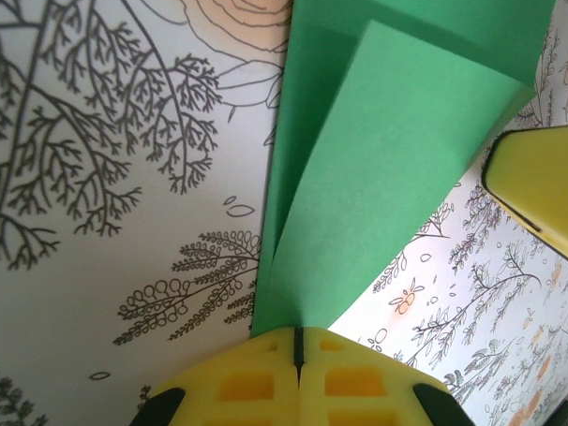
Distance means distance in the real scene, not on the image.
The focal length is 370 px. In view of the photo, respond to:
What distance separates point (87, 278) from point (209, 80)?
0.128ft

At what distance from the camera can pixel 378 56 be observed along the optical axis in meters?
0.078

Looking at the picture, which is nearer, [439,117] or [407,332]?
[439,117]

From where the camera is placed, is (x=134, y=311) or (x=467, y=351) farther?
(x=467, y=351)

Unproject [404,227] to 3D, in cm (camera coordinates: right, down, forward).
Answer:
(3.4, 0.4, 10.3)

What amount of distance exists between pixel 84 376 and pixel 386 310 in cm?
8.8

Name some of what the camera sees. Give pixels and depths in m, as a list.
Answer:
- paper (381,173): 0.090 m

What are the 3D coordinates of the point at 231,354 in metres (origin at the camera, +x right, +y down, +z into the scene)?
(-0.011, 0.029, 0.076)

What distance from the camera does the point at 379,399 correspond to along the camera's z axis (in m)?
0.059

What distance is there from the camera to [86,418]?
67 millimetres

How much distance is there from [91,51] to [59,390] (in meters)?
0.056

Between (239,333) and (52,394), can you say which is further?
(239,333)

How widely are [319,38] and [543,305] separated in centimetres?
25.3

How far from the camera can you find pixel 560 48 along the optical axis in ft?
0.476

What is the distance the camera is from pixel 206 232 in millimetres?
71

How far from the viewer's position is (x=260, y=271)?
0.082m

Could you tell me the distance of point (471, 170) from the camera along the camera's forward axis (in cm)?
12.8

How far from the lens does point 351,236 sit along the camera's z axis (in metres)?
0.093
